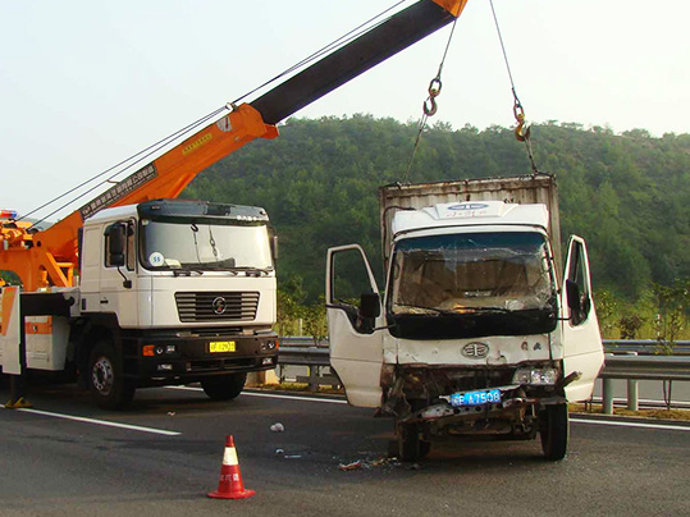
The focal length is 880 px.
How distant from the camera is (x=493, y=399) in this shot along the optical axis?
7800 millimetres

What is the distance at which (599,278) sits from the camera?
160ft

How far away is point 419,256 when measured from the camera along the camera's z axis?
347 inches

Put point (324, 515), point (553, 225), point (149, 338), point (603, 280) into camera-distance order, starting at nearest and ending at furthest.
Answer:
point (324, 515) < point (553, 225) < point (149, 338) < point (603, 280)

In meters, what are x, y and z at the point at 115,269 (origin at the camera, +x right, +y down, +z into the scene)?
(-3.37, 0.16, 12.93)

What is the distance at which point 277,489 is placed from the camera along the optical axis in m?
7.56

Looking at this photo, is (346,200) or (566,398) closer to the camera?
(566,398)

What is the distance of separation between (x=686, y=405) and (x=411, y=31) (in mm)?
6496

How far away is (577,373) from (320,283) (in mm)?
41167

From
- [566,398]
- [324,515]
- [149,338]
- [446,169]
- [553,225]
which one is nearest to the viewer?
[324,515]

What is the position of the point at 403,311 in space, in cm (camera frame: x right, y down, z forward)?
(56, 51, 839)

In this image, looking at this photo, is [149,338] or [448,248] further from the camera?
[149,338]

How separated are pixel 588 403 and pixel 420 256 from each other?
4708 millimetres

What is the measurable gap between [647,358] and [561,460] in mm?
3235

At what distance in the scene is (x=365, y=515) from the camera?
6.59 m

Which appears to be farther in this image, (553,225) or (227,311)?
(227,311)

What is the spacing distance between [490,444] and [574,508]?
9.79ft

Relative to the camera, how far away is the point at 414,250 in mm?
8833

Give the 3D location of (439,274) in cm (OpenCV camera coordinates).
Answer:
(94, 16, 873)

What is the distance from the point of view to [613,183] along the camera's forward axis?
58.0 m

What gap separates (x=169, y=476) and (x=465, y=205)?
3.94 metres

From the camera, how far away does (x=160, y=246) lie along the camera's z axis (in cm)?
1268

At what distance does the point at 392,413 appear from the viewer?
26.7 feet
